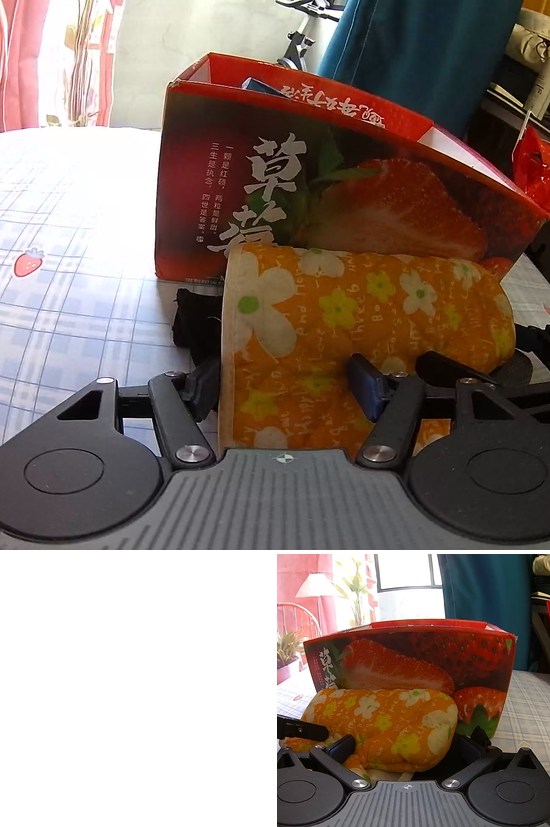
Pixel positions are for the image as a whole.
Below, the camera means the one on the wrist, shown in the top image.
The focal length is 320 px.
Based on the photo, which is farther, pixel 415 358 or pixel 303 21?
pixel 303 21

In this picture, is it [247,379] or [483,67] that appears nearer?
[247,379]

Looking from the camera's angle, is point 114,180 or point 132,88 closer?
point 114,180

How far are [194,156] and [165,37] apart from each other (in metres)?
1.927

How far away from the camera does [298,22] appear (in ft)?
5.125

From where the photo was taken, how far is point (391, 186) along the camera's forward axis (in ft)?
0.569

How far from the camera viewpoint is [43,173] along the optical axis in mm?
267

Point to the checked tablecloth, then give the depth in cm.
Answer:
(59, 237), 21.0 cm

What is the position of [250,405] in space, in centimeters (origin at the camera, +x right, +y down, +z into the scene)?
(-1.1, 5.8, 13.2)

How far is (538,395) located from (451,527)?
0.129 meters

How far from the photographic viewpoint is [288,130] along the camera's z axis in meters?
0.146

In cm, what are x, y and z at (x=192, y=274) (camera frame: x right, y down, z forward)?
(-5.5, -0.1, 20.6)

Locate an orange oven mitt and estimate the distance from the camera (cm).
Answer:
(355, 305), 16.9 cm

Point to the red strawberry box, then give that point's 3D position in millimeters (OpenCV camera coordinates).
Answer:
(376, 212), at (63, -39, 186)

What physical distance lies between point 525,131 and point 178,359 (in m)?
0.536

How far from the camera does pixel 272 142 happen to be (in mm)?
150

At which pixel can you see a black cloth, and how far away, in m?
(194,313), 0.170 m

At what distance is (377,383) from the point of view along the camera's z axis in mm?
102

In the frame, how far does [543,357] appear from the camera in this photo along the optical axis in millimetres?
169

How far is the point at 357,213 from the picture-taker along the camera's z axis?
0.185 m

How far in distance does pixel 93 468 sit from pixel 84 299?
0.522 feet
